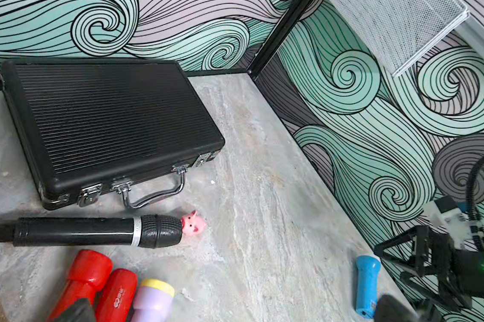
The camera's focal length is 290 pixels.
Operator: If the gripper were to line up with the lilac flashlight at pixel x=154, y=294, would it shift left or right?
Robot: Left
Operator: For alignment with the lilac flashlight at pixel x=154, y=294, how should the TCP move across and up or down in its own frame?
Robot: Left: 3.8 inches, down: 8.9 inches
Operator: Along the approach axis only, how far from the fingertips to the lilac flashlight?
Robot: Around 6.8 inches
